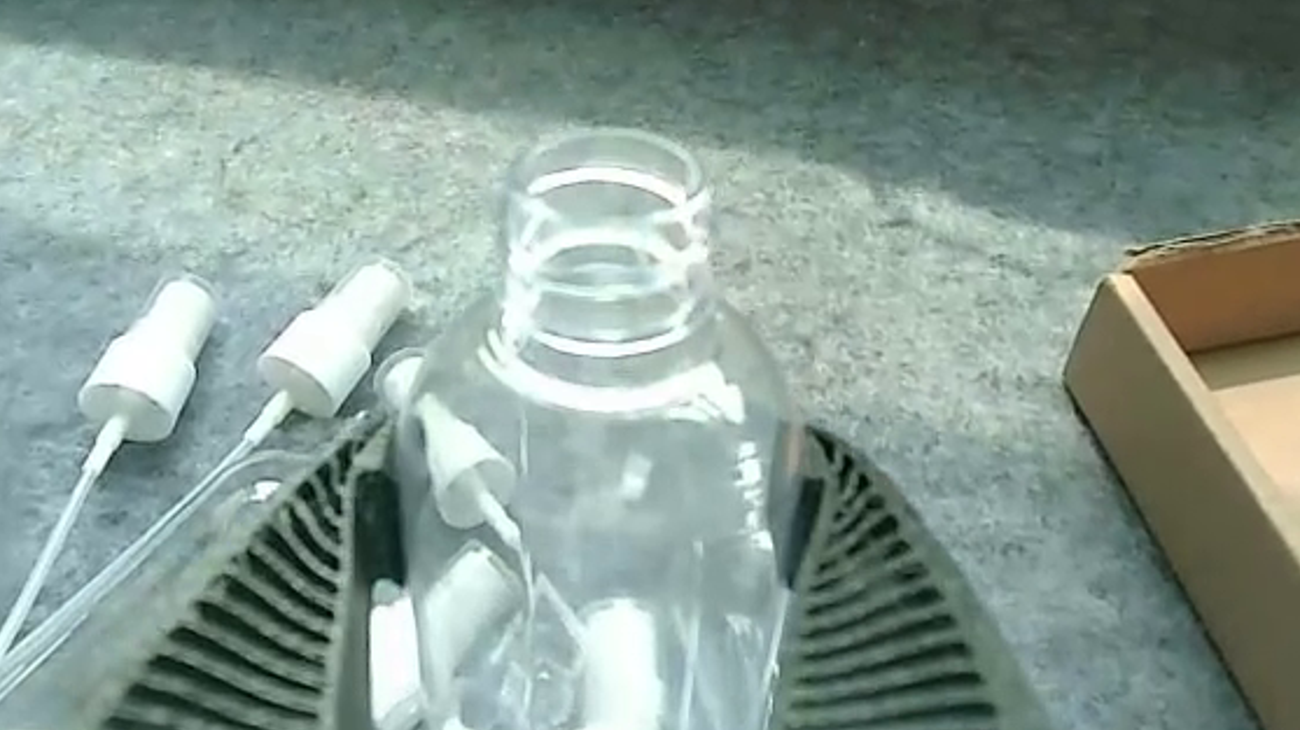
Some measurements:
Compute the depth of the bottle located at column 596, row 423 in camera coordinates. 10.8 cm.
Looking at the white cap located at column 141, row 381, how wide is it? 2.0 cm.
